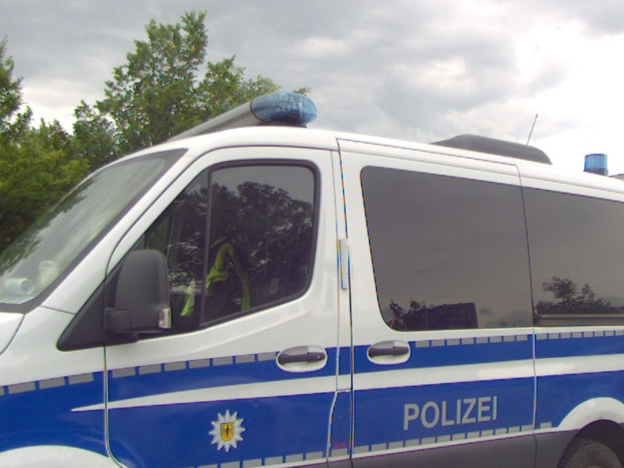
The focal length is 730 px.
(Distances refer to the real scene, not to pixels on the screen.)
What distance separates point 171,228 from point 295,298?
168 cm

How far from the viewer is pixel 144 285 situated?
15.5 ft

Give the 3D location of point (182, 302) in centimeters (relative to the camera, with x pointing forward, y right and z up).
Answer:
(465, -83, -42)

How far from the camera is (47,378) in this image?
8.63 feet

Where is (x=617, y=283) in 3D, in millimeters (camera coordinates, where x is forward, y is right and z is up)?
(4783, 1993, -312)

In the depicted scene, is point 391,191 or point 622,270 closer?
point 391,191

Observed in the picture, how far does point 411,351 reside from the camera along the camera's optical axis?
357 cm

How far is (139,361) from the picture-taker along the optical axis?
2767 mm

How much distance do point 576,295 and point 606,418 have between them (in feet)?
2.43

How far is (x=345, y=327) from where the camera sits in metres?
3.37

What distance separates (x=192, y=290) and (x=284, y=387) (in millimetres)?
1718

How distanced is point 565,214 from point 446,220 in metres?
1.52

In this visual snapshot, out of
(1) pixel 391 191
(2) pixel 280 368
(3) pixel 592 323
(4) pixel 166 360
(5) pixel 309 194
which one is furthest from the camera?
(3) pixel 592 323

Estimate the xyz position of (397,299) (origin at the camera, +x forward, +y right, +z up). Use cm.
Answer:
(348, 40, -30)

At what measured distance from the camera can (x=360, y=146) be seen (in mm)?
3616

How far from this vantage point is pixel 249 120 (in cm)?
351

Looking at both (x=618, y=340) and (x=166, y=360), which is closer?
(x=166, y=360)

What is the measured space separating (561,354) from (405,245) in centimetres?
132

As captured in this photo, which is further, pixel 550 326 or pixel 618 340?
pixel 618 340

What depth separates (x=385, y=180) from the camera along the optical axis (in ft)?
11.9

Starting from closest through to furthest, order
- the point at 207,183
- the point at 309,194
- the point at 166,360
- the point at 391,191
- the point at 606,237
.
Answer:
the point at 166,360, the point at 309,194, the point at 391,191, the point at 207,183, the point at 606,237

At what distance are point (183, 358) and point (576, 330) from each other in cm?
257

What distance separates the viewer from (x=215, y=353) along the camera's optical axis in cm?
298
